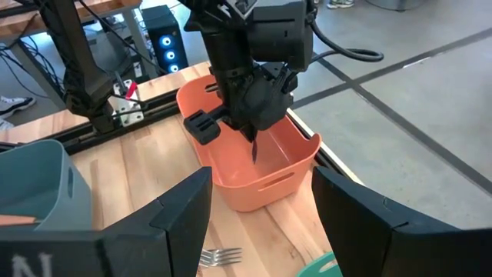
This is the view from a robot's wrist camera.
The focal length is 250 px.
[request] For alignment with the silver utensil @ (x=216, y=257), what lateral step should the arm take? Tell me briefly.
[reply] Approximately 5.5 centimeters to the left.
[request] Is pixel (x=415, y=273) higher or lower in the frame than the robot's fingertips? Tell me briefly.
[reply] In the frame, pixel (x=415, y=273) appears lower than the robot's fingertips.
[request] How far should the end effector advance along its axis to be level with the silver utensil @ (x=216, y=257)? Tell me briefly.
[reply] Roughly 20.3 centimeters.
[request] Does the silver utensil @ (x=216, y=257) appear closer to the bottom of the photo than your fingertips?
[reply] Yes.
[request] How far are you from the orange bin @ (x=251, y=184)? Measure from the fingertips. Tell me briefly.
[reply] About 23.7 centimeters.
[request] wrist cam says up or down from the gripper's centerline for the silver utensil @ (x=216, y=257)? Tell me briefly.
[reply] Go down.
